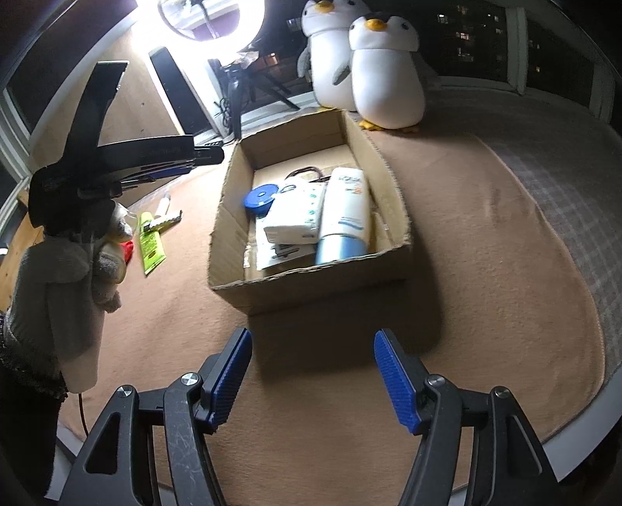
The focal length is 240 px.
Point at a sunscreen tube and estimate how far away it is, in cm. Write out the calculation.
Pixel: (344, 231)
Edges: (322, 214), (369, 221)
Size in the image = √((369 - 322)² + (221 - 214)²) = 48 px
Physical size ≈ 4.5 cm
Depth = focal length · physical size / size in the image = 240 · 4.5 / 48 = 22.5 cm
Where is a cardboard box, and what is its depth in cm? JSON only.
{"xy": [327, 139], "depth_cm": 32.9}
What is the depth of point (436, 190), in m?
0.252
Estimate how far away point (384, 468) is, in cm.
13.3
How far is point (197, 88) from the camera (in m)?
0.382
